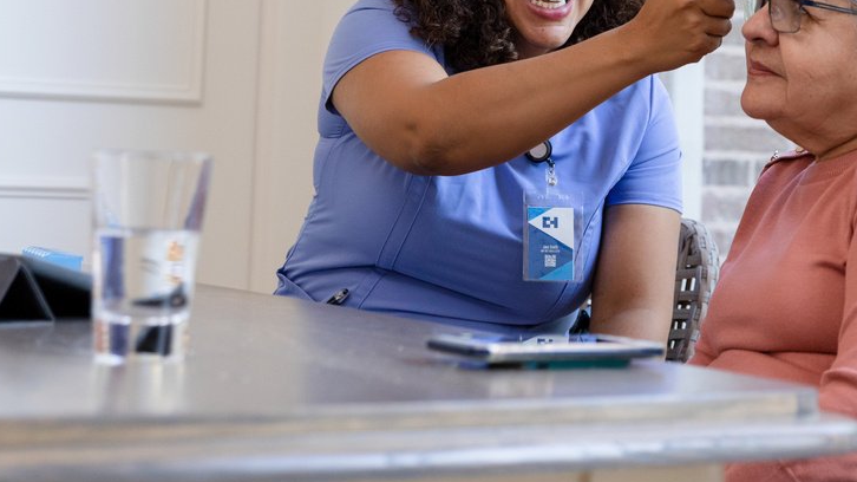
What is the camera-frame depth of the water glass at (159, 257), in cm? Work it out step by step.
Edges: (152, 152), (145, 356)
Real size across the line of sight: about 12.8 cm
Size in pixels = sqrt((152 - 145)^2 + (356 - 152)^2) = 204 px
Focal length: about 1570 px
Depth = focal length * real size / size in pixels = 1570 * 12.8 / 204 = 98.5 cm
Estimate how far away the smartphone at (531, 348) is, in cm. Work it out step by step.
Edges: (428, 348), (665, 351)
Real size across the line of sight: about 16.0 cm
Size in pixels = sqrt((665 - 428)^2 + (351 - 348)^2) = 237 px
Depth = focal length * real size / size in pixels = 1570 * 16.0 / 237 = 106.0 cm
